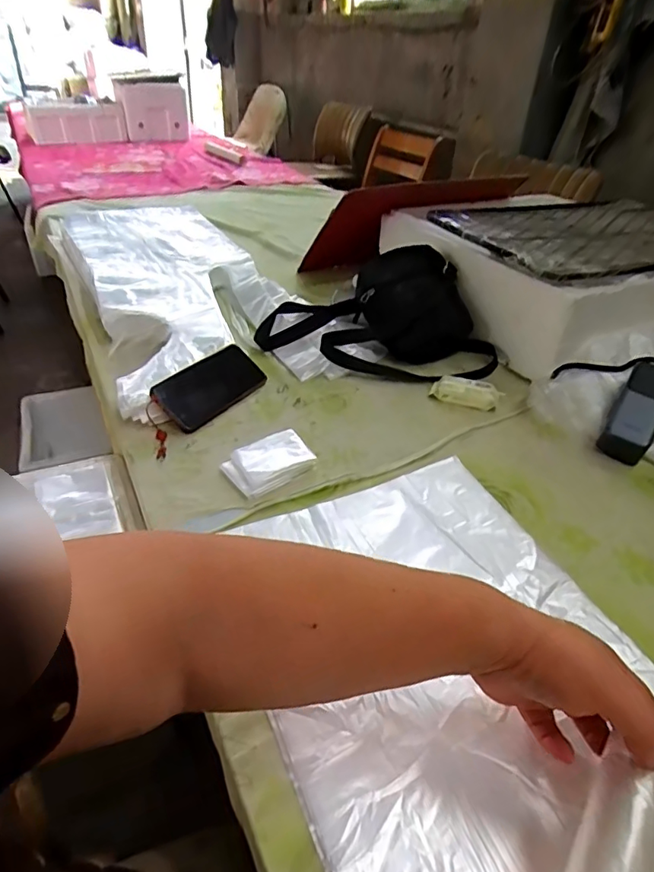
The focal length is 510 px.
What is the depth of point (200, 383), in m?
0.74
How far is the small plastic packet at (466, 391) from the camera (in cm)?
76.2
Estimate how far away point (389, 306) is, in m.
0.78
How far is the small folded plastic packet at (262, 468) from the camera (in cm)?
62.1
